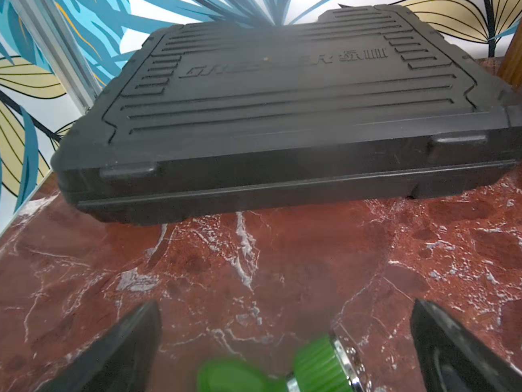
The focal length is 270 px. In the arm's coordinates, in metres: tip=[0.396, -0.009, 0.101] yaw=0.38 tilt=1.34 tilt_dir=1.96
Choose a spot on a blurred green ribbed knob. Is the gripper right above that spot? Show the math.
Blurred green ribbed knob: pixel (316, 362)
Going straight down, the gripper lands at: (290, 366)
Error right in the image ≈ 0.013 m
Error up in the image ≈ 0.001 m
Image right, in the arm's axes = (cos(yaw), sin(yaw)) = (cos(0.38), sin(0.38)) = (0.929, 0.371)
Image up, in the arm's axes = (-sin(yaw), cos(yaw)) = (-0.371, 0.929)
Move = error right × image right + error up × image up = 0.013 × (0.929, 0.371) + 0.001 × (-0.371, 0.929) = (0.012, 0.006) m
Target = tip + move = (0.396, -0.009) + (0.012, 0.006) = (0.408, -0.003) m
Length of the move = √(0.012² + 0.006²) = 0.013 m
Lined up (within 0.02 m)? 0.013 < 0.02, so yes
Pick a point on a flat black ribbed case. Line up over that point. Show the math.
Flat black ribbed case: pixel (274, 107)
Going straight down, the gripper lands at: (290, 366)
Error right in the image ≈ -0.007 m
Error up in the image ≈ 0.152 m
Image right, in the arm's axes = (cos(yaw), sin(yaw)) = (cos(0.38), sin(0.38)) = (0.929, 0.371)
Image up, in the arm's axes = (-sin(yaw), cos(yaw)) = (-0.371, 0.929)
Move = error right × image right + error up × image up = -0.007 × (0.929, 0.371) + 0.152 × (-0.371, 0.929) = (-0.063, 0.139) m
Target = tip + move = (0.396, -0.009) + (-0.063, 0.139) = (0.333, 0.130) m
Length of the move = √((-0.063)² + 0.139²) = 0.153 m
Lined up already (within 0.02 m)? 0.153 ≥ 0.02, so no
